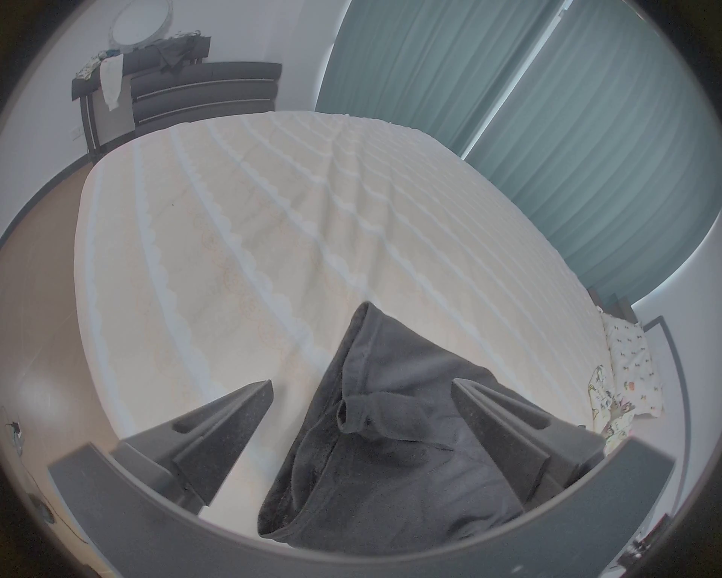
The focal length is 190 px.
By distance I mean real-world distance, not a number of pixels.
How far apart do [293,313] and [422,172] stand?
49.8cm

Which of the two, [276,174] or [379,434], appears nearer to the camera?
[379,434]

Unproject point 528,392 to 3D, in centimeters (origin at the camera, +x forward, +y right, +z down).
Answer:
(20.1, 23.7, 14.6)

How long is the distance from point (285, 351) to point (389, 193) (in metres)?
0.295

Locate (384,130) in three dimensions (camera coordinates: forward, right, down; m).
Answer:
(0.614, 0.091, -0.607)

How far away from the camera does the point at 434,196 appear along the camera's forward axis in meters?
0.392

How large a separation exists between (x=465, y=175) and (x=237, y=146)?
0.813 metres

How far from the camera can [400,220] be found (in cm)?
28.2

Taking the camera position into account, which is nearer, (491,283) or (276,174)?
(276,174)

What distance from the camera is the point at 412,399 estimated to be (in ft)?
0.453

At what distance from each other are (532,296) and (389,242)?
364mm

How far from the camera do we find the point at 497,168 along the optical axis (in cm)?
104.9

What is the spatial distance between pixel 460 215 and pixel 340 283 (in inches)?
13.96

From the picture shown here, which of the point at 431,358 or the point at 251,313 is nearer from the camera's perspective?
the point at 251,313

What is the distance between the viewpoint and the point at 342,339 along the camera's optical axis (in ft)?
0.503

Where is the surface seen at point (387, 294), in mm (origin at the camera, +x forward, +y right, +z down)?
(200, 28, 6)

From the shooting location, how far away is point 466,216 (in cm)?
40.2

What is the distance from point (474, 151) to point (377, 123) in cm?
91.2

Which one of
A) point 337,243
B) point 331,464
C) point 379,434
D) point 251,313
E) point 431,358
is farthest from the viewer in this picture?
point 337,243

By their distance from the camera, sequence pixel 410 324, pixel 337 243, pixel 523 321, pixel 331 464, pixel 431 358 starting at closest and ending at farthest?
1. pixel 331 464
2. pixel 431 358
3. pixel 410 324
4. pixel 337 243
5. pixel 523 321

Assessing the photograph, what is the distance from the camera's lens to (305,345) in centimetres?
14.5

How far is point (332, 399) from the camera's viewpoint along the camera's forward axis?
12.1 cm

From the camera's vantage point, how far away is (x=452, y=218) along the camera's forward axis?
36.4 cm
